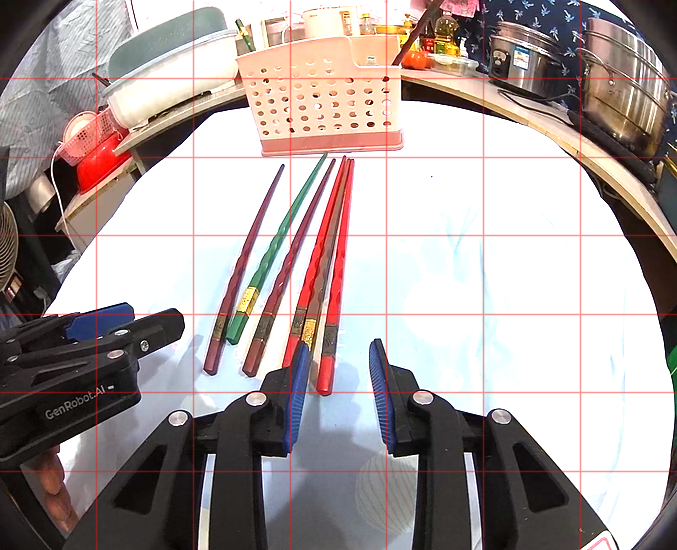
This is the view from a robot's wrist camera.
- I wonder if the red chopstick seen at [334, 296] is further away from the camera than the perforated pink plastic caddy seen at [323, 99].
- No.
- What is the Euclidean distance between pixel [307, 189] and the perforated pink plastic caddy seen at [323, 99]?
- 11.4 centimetres.
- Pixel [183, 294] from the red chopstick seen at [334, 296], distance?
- 11.8 centimetres.
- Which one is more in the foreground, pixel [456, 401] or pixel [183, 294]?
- Pixel [456, 401].
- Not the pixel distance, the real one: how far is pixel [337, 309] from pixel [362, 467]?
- 9.0 centimetres.
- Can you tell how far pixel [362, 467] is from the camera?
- 10.3 centimetres.
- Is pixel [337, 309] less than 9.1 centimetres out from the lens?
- No.
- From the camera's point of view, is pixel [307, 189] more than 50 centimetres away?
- No.
